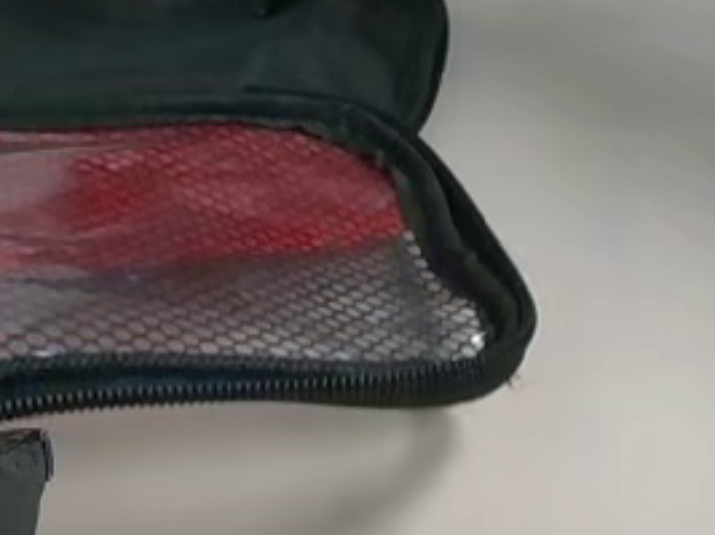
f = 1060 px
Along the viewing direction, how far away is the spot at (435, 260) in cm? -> 23.5 centimeters
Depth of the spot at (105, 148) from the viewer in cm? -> 25.7 centimeters
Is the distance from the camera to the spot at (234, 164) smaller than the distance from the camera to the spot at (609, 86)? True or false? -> true
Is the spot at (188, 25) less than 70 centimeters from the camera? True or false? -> true
